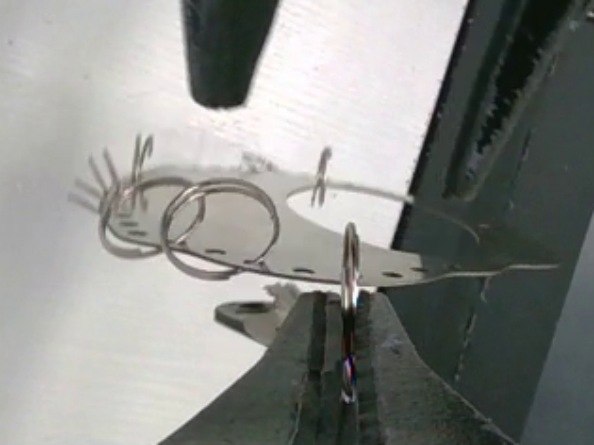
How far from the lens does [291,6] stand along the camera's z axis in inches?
15.18

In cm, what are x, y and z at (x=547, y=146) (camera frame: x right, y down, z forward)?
(14.6, -4.4, 46.5)

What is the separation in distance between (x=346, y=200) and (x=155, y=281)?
10.3cm

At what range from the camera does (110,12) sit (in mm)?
352

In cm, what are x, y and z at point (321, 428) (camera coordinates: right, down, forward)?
(0.3, 2.2, 8.8)

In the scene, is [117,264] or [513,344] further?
[513,344]

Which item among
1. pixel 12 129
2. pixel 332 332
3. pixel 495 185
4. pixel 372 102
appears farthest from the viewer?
pixel 495 185

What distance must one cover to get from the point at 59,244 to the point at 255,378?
0.277 metres

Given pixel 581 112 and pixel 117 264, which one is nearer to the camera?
pixel 117 264

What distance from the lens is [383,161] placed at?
1.382ft

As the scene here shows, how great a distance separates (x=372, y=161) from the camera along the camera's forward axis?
0.418m

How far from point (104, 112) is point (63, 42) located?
3.3 cm

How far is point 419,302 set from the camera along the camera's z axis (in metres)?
0.448

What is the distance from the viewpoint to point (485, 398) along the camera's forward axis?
0.479 metres

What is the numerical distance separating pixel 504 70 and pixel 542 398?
43.4 centimetres

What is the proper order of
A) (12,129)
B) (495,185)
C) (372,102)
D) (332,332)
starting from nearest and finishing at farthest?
(332,332)
(12,129)
(372,102)
(495,185)

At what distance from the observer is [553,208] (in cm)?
47.6

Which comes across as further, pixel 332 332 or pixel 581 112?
pixel 581 112

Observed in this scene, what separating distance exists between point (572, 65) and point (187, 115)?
0.230m

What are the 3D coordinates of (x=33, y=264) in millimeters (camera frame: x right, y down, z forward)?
(-112, 18, 359)

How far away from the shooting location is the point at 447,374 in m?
0.464

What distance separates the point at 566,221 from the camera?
483mm
